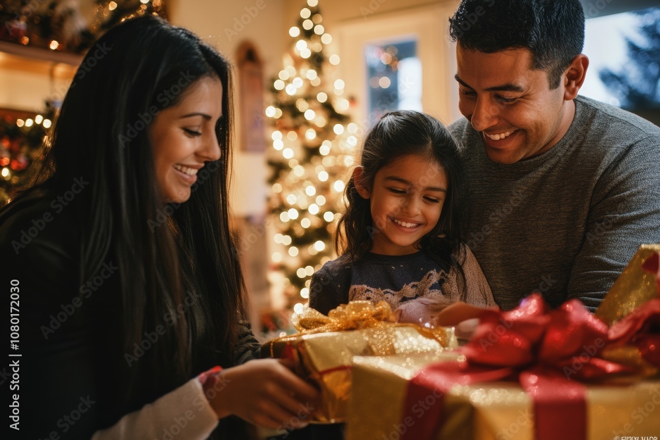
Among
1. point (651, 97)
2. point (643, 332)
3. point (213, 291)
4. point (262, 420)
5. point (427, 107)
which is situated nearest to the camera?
point (643, 332)

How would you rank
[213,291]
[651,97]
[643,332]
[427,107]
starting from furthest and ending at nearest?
[427,107]
[651,97]
[213,291]
[643,332]

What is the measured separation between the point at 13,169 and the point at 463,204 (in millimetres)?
2700

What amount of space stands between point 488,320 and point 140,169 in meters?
0.72

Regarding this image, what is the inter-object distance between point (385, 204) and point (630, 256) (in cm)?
61

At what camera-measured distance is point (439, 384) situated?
743 millimetres

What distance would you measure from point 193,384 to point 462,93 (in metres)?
1.03

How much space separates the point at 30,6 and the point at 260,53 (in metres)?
2.38

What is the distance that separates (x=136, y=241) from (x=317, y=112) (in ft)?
12.5

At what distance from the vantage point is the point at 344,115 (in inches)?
189

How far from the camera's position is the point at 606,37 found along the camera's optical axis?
3.89 meters

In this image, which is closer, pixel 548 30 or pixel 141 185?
pixel 141 185

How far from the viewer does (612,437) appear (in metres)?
0.72

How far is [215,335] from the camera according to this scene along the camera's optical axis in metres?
1.36

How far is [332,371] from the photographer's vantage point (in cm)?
94

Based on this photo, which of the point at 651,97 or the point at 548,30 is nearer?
the point at 548,30

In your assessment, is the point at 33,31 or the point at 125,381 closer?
the point at 125,381

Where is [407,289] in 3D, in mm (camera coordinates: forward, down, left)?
(1572, 189, -210)

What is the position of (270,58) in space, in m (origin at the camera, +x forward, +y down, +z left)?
(5.86, -1.63, 0.60)

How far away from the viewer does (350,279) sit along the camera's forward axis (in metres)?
1.62

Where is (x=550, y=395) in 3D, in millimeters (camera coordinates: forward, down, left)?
(704, 213, -267)

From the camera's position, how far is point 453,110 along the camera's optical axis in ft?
16.3

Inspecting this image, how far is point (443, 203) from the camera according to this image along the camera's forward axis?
1627 mm
